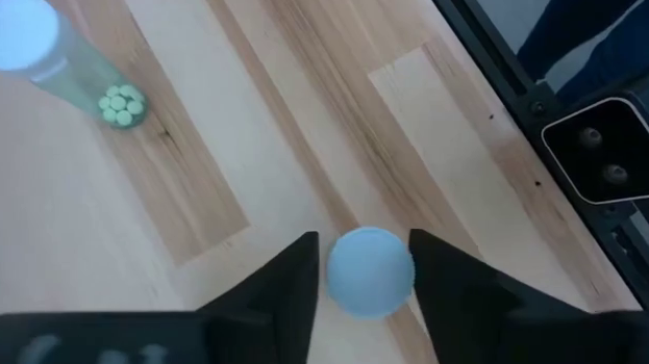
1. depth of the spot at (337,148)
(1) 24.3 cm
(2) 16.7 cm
2
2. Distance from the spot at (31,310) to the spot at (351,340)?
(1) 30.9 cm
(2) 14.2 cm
2
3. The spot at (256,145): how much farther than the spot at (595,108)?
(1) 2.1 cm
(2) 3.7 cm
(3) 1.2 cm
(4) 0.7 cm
2
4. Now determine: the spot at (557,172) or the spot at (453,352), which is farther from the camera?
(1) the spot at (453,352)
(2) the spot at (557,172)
2
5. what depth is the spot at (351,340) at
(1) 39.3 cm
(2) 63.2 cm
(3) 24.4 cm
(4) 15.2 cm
4
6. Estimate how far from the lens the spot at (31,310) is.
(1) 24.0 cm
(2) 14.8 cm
2
